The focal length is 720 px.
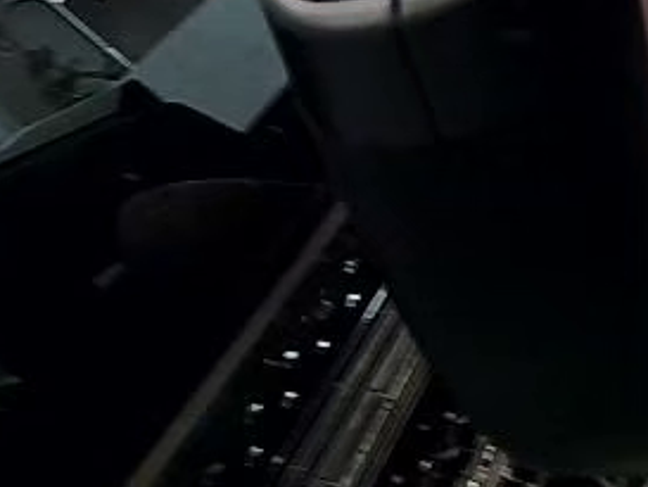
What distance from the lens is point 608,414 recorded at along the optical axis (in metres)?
0.078

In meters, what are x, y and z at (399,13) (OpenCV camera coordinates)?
(0.005, -0.017, 0.050)

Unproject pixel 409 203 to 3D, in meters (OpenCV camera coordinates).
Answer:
(0.008, -0.004, 0.063)

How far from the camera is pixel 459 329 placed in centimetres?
7.3

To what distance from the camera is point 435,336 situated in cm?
7.5

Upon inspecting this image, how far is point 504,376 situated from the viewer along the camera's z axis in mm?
76

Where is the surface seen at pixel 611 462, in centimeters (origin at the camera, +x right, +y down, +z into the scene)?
(3.4, 2.6, 8.4)

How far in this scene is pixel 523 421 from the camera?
0.082 m

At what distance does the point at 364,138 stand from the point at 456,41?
0.48 inches

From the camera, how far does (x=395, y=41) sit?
2.03 inches

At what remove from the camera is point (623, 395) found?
76 millimetres

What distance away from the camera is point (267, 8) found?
5.5cm

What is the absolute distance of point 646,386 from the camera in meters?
0.074
